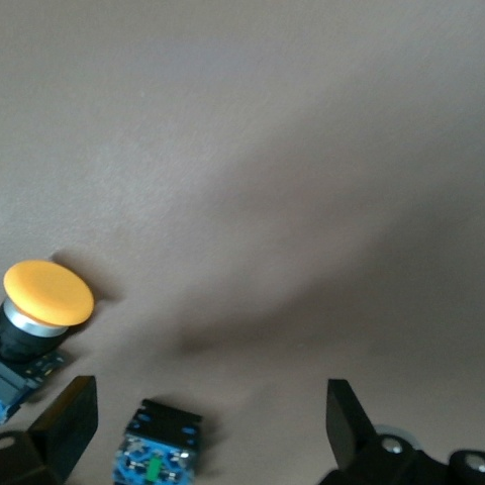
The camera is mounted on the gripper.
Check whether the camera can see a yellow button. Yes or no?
yes
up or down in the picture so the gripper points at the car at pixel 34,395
The camera can't see the car from here.
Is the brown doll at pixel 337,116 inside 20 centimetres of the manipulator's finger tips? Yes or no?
I can't tell, because I don't see any brown doll.
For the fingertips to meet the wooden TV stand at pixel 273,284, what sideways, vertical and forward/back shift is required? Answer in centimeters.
The camera can't see the wooden TV stand from here.
